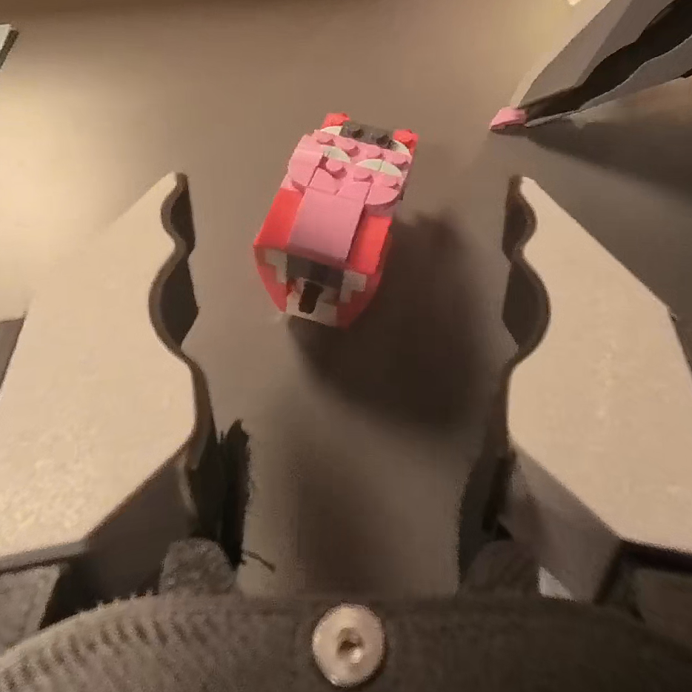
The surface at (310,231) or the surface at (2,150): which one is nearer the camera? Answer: the surface at (310,231)
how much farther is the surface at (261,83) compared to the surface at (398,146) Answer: roughly 5.6 cm
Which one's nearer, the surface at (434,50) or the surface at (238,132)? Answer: the surface at (238,132)
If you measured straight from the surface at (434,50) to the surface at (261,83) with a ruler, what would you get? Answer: roughly 8.6 cm
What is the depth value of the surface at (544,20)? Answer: roughly 27.8 cm
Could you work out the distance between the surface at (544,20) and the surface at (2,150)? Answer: roughly 25.6 cm
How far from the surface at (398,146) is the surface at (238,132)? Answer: roughly 7.5 cm
